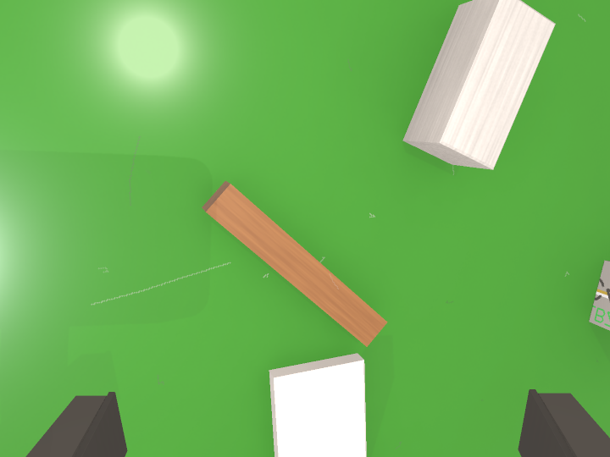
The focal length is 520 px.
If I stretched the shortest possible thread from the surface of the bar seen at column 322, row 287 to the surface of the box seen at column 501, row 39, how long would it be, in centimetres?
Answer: 5.3
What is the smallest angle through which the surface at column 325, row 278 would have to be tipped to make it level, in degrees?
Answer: 0
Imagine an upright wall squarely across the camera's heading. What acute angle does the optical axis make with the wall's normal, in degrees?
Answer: 69
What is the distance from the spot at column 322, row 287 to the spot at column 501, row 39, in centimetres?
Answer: 9.9
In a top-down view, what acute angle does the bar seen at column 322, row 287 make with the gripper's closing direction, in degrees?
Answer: 44
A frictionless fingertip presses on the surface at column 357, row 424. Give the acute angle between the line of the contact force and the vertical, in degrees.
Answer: 0
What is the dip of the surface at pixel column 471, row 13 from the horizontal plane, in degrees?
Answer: 90
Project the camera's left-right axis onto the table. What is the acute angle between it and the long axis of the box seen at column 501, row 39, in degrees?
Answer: 67
